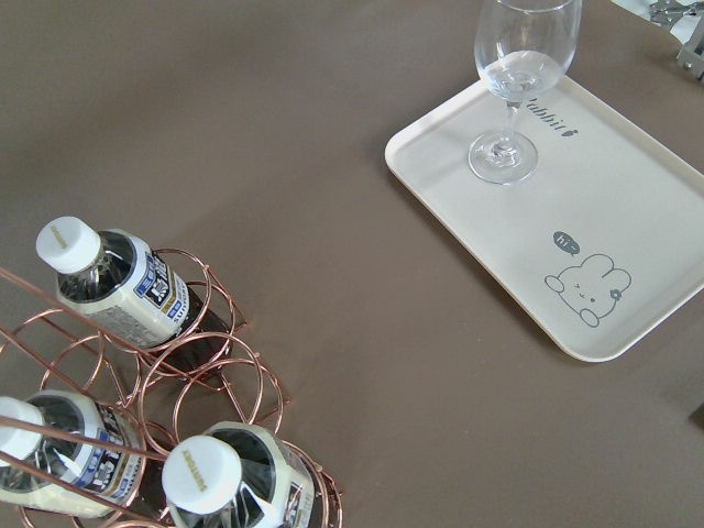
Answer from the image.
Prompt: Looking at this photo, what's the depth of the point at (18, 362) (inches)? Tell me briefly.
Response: The camera is 19.7 inches from the point at (18, 362).

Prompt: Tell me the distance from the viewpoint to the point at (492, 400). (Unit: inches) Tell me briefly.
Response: 16.7 inches.

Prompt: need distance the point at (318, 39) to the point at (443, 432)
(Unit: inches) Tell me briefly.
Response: Estimated: 19.8 inches.

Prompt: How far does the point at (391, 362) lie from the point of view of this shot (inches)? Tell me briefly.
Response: 17.7 inches or so.

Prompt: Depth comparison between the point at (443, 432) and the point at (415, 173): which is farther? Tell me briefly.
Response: The point at (415, 173) lies farther out.

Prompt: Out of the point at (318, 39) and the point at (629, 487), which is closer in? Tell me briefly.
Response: The point at (629, 487) is nearer.

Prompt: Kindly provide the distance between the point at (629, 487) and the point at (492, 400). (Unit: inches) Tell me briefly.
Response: ~4.5 inches

